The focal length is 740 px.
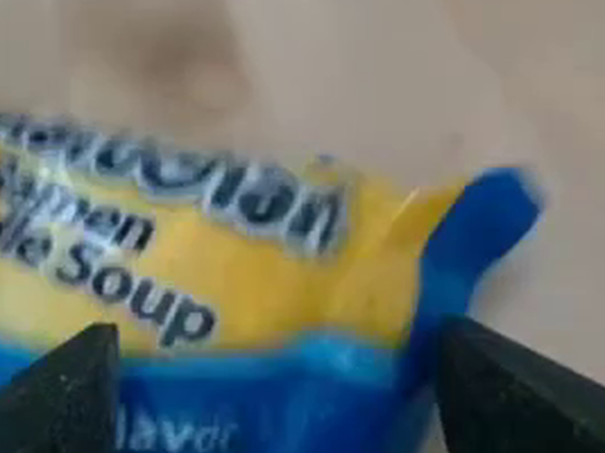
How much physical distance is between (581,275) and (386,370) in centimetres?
4.1

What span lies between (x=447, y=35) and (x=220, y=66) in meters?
0.05

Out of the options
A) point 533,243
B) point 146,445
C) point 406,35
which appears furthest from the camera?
point 406,35

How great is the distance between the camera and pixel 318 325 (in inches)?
4.18

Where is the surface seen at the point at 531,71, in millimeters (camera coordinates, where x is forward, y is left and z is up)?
(146, -43, 29)

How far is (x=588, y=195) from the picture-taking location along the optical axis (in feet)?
0.43

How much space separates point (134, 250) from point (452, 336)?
0.05m

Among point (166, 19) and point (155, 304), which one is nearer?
point (155, 304)

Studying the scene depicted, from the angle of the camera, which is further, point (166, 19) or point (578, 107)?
point (166, 19)

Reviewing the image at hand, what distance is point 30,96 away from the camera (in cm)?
17.7

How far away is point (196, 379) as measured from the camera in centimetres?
10.5

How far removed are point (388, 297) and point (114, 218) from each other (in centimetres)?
4.5

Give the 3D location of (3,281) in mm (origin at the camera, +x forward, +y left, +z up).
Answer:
(113, 48, -9)

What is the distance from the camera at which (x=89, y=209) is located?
0.386 feet

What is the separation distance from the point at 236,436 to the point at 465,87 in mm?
83

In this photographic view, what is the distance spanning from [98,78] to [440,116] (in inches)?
3.20

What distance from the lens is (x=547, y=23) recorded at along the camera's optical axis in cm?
15.0

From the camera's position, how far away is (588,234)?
12.9cm

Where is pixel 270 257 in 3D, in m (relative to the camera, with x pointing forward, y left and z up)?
(0.111, 0.005, -0.005)

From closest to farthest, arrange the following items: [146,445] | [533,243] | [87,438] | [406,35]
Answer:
[87,438] < [146,445] < [533,243] < [406,35]

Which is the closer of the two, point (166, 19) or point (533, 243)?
point (533, 243)

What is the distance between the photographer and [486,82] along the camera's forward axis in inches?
5.79

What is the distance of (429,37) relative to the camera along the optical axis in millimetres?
155
